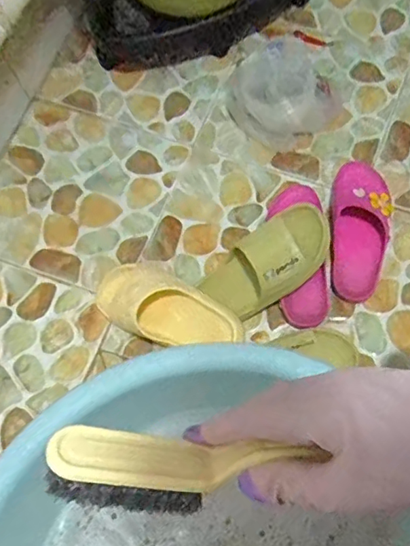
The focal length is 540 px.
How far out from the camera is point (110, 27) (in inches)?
38.43

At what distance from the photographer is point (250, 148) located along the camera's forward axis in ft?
3.11

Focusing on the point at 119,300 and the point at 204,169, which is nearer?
the point at 119,300

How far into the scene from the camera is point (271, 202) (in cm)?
90.3

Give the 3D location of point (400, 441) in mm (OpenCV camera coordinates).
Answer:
(96, 82, 244)

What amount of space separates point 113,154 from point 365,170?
1.361 ft

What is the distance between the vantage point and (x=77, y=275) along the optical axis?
35.16 inches

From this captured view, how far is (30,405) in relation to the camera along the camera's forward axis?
0.82 metres

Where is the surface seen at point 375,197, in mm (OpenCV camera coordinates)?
(260, -112, 822)

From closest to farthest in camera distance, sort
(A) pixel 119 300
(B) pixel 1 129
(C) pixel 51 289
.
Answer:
(A) pixel 119 300 < (C) pixel 51 289 < (B) pixel 1 129

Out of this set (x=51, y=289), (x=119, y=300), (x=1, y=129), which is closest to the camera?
(x=119, y=300)

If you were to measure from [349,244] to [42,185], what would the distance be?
507 mm

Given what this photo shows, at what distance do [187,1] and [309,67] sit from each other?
0.740ft

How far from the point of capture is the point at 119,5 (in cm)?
96.3

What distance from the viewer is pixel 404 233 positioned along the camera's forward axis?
842 mm

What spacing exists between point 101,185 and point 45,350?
28.6 cm

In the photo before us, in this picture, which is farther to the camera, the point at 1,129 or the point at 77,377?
the point at 1,129

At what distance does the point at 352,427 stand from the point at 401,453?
2.7 cm

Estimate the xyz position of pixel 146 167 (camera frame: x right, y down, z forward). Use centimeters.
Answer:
(-9.0, -16.5, 95.4)

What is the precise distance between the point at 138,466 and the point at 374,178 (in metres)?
0.69

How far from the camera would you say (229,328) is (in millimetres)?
763

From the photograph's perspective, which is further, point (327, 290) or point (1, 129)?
point (1, 129)

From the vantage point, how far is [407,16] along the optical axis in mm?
993
